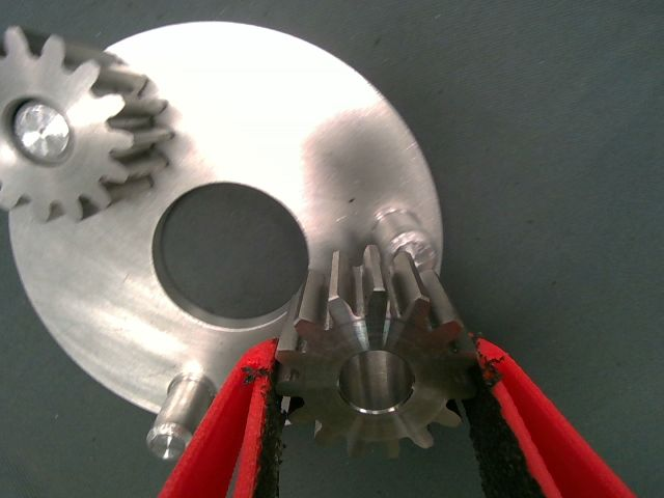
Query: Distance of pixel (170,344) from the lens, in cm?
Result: 13.8cm.
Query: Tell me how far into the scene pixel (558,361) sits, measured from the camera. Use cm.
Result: 15.5cm.
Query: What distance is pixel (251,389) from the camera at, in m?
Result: 0.079m.
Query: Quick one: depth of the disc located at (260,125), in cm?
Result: 11.5cm.
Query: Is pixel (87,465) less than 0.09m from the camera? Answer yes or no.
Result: No.
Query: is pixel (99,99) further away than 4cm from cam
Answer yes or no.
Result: Yes.
